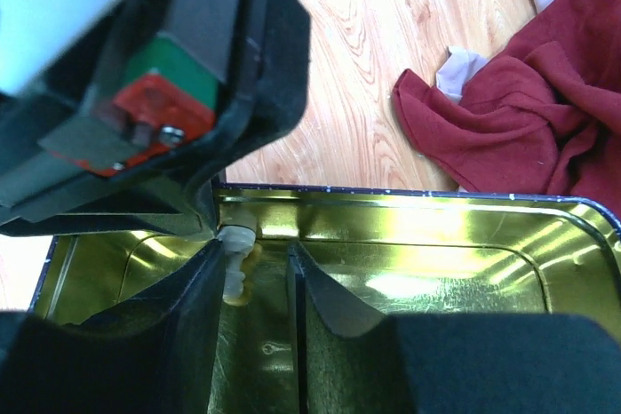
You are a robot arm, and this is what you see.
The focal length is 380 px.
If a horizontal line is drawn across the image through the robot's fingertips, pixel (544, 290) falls below it.
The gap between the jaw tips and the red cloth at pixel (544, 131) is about 10.2 inches.
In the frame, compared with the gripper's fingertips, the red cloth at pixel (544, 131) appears higher.
